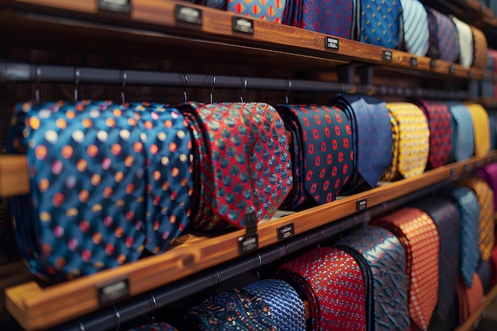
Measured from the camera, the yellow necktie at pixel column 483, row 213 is 131.3 cm away.
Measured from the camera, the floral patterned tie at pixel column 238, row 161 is 66.6 cm away.
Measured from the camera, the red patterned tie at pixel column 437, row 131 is 108.7 cm away.
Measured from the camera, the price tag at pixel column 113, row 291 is 56.7 cm away.
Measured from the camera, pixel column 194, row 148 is 65.3 cm away.
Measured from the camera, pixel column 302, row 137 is 76.2 cm away.
